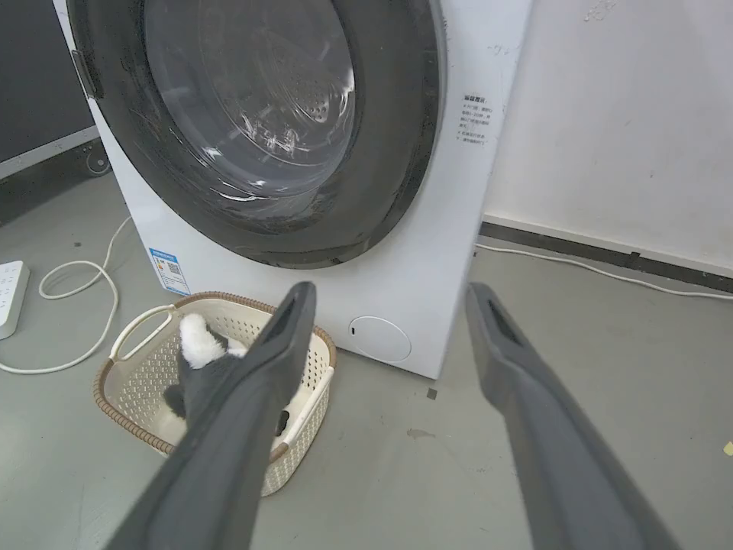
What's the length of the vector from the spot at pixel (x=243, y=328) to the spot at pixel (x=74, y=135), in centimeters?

about 97.3 centimeters

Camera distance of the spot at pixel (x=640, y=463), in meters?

about 0.577 meters

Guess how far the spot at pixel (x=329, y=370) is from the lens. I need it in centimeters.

about 51.7 centimeters

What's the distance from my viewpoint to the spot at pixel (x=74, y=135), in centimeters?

about 113.3 centimeters

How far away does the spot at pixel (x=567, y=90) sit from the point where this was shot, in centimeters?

about 76.6 centimeters

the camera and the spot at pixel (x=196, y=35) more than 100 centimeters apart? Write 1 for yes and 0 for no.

0

